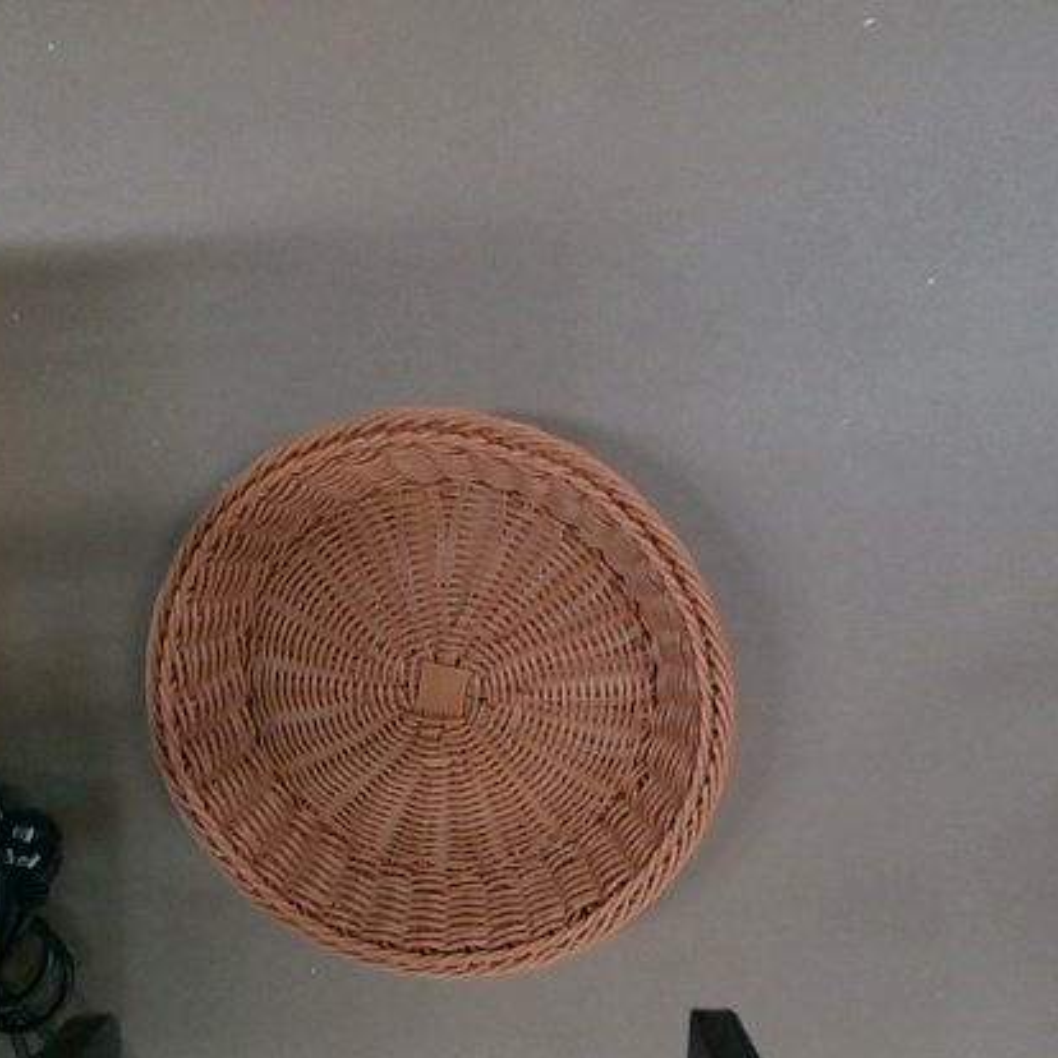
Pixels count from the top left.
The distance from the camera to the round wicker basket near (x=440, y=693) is 527 millimetres.
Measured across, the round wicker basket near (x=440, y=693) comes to 286 millimetres.
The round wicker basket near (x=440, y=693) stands 58 millimetres high.
